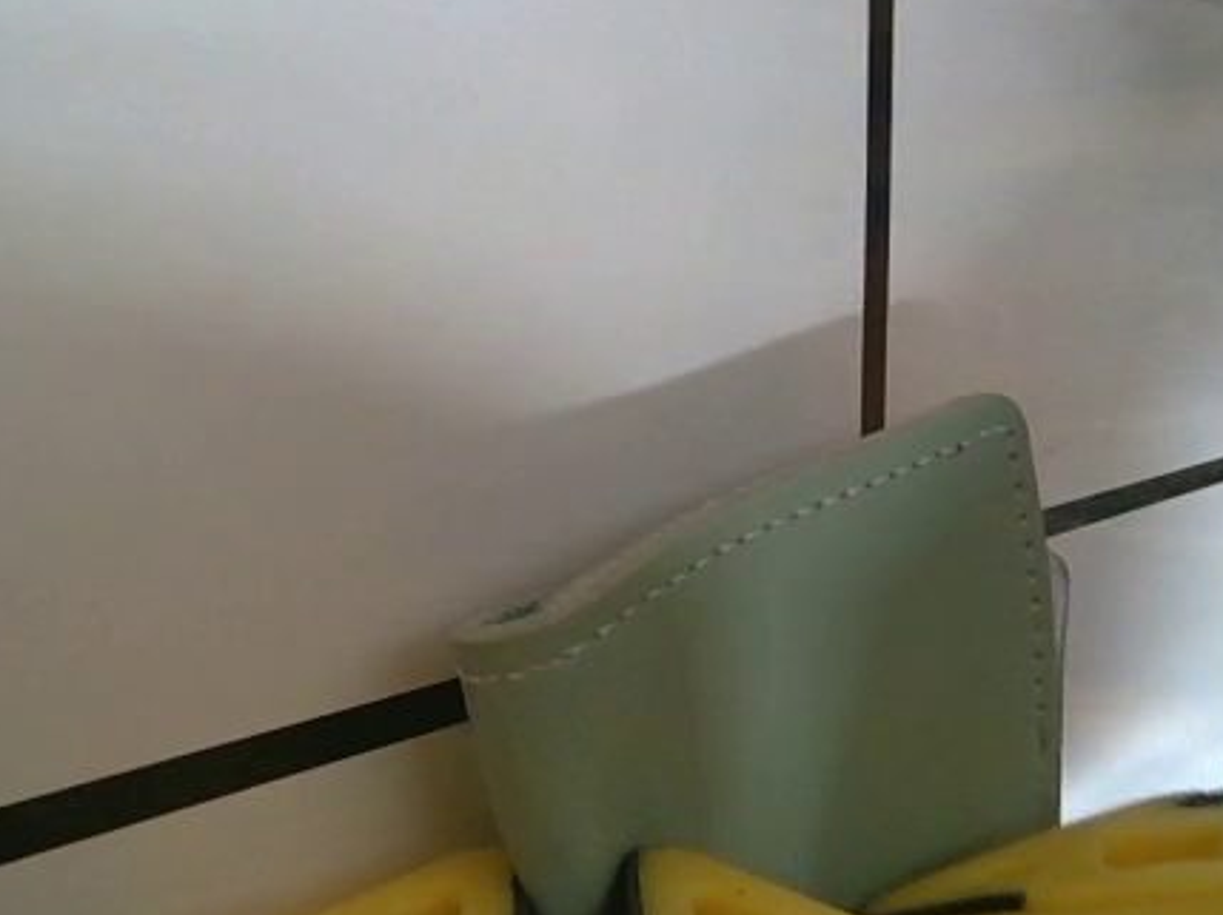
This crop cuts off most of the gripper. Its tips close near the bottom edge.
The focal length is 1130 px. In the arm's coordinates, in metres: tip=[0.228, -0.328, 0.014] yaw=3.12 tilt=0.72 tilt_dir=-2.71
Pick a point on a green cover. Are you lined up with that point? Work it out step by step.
Green cover: pixel (802, 688)
Where the gripper would land if lowered vertically: (581, 904)
Error right in the image ≈ 0.020 m
Error up in the image ≈ 0.016 m
Image right, in the arm's axes = (cos(yaw), sin(yaw)) = (cos(3.12), sin(3.12)) = (-1.000, 0.022)
Image up, in the arm's axes = (-sin(yaw), cos(yaw)) = (-0.022, -1.000)
Move = error right × image right + error up × image up = 0.020 × (-1.000, 0.022) + 0.016 × (-0.022, -1.000) = (-0.020, -0.016) m
Target = tip + move = (0.228, -0.328) + (-0.020, -0.016) = (0.208, -0.344) m
Length of the move = √((-0.020)² + (-0.016)²) = 0.026 m
Lined up (within 0.02 m)? 0.026 ≥ 0.02, so no
